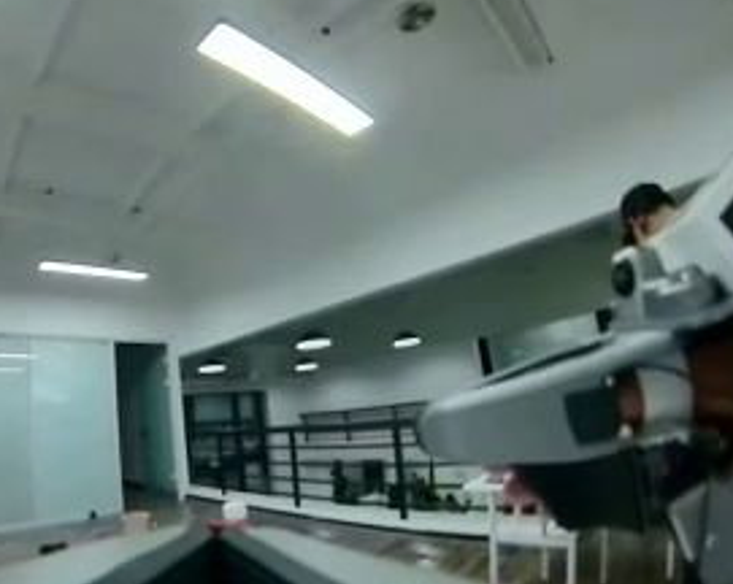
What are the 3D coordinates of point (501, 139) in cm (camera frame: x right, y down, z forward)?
(109.9, -117.7, 332.2)

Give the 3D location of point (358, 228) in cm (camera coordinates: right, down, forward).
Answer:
(-6.3, -59.4, 393.1)

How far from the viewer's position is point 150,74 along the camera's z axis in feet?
8.559

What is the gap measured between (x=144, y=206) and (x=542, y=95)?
4.108 meters

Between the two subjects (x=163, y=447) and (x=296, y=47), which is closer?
(x=296, y=47)

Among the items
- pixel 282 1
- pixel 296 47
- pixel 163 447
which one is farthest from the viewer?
pixel 163 447

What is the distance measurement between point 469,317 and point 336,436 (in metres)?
2.142

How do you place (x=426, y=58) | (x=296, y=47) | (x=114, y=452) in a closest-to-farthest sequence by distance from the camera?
(x=296, y=47)
(x=426, y=58)
(x=114, y=452)

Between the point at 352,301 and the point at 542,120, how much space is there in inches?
85.74

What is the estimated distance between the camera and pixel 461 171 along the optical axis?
3480 millimetres

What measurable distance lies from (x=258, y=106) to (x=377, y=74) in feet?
3.354

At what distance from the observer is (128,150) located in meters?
3.330

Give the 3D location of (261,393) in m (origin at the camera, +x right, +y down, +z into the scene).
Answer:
(-1.338, 1.351, 5.194)

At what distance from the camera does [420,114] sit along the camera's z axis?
3.662 metres

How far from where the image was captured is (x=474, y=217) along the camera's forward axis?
3392mm

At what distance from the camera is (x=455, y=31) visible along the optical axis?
116.75 inches

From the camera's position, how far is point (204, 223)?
505.5 centimetres

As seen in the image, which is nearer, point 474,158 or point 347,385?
point 474,158

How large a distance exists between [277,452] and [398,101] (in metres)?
4.066

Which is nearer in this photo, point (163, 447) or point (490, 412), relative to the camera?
point (490, 412)

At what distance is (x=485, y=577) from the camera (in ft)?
7.600

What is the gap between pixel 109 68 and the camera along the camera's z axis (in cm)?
239.6

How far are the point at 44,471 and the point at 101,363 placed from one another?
62.55 inches
